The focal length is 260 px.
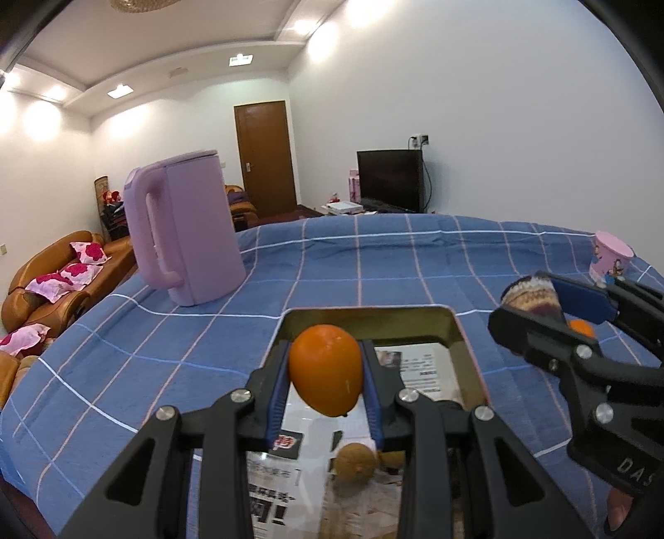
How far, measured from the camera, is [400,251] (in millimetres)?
384

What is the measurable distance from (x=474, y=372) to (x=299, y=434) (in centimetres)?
12.9

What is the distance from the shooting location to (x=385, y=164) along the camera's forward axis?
1.685 m

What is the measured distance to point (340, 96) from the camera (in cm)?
215.5

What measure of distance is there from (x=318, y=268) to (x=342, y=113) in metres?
2.591

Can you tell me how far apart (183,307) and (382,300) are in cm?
28.4

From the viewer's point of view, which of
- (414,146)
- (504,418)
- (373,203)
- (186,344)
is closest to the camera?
(504,418)

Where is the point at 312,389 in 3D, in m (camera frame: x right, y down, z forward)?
(-0.005, 0.042, 0.095)

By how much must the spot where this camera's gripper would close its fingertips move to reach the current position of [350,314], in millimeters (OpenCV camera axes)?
(23, -8, 89)

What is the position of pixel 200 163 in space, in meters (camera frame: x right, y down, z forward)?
(-0.167, -0.161, 0.284)

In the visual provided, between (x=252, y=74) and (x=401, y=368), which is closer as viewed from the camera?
(x=401, y=368)

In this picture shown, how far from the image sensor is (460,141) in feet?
3.823

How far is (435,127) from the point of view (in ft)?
4.249

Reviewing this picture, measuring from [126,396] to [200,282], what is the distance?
7.55 inches

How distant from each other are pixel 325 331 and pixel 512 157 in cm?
139.0

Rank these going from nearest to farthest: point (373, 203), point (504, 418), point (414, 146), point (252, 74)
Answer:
1. point (504, 418)
2. point (414, 146)
3. point (373, 203)
4. point (252, 74)

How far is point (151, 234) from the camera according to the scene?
0.245 m

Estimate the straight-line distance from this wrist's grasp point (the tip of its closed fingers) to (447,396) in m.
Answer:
0.117

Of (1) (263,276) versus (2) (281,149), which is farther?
(2) (281,149)

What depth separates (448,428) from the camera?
0.210 feet

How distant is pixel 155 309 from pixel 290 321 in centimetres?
25.0

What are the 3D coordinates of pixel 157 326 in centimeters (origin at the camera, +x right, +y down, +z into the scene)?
(-22.9, 5.8, 28.9)

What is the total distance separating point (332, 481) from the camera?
12.4cm

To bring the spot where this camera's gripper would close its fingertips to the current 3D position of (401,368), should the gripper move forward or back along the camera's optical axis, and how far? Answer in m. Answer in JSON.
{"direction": "forward", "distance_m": 0.073}

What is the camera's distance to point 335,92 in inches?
87.70

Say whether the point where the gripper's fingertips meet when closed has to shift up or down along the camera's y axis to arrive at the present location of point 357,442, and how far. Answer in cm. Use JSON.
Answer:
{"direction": "down", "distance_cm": 7.4}

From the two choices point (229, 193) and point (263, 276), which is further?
point (229, 193)
